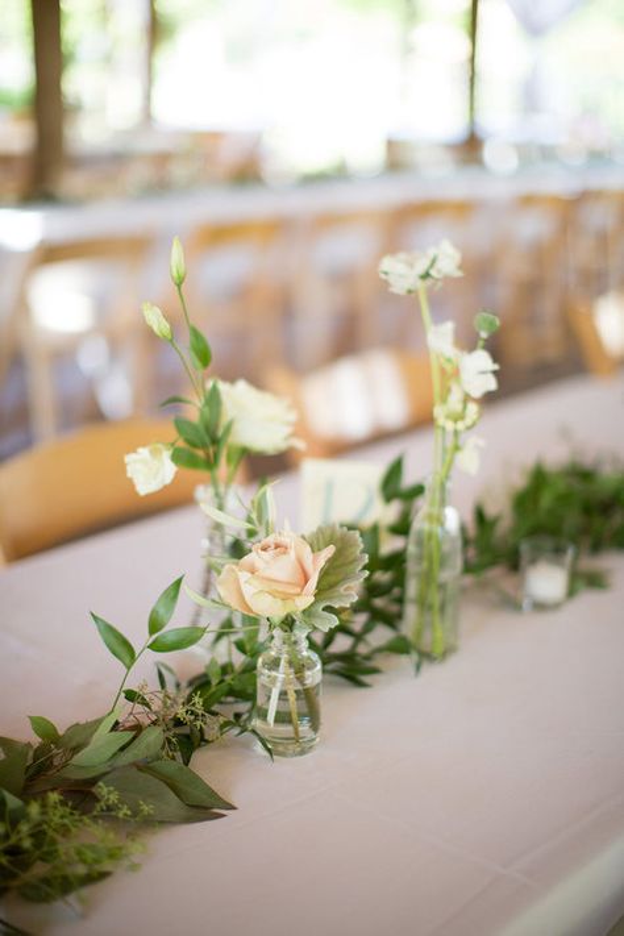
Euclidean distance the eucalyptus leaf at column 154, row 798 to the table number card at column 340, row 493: 0.44m
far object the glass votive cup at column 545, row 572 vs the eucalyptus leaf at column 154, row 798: The glass votive cup
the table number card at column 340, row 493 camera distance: 1.55m
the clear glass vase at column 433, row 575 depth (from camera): 1.41m
